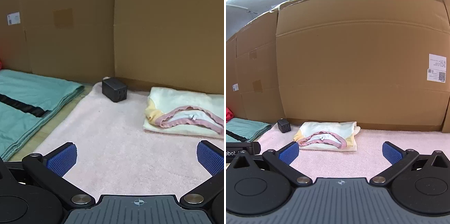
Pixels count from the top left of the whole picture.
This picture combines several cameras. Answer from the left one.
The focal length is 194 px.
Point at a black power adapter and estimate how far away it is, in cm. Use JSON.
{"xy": [114, 90], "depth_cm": 45.5}
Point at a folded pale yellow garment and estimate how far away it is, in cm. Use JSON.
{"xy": [191, 114], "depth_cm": 38.6}
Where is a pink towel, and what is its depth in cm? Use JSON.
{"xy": [119, 154], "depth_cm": 32.6}
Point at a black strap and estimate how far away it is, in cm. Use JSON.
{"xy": [12, 101], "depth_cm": 45.3}
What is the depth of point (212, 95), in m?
0.44
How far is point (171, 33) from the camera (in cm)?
41.3
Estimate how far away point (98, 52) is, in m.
0.50
